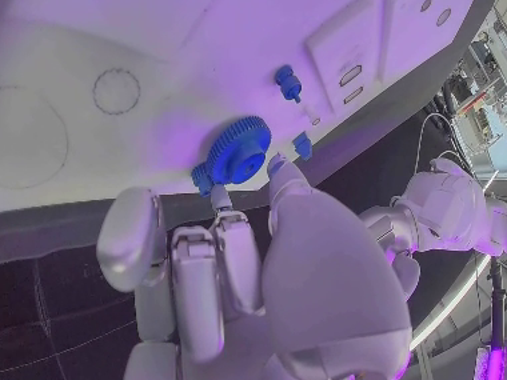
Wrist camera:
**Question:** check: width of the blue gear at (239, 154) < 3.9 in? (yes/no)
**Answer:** yes

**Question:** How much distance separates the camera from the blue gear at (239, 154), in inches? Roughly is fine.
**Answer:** It's roughly 5 in from the lens.

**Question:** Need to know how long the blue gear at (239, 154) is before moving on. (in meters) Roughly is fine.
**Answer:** 0.06 m end to end.

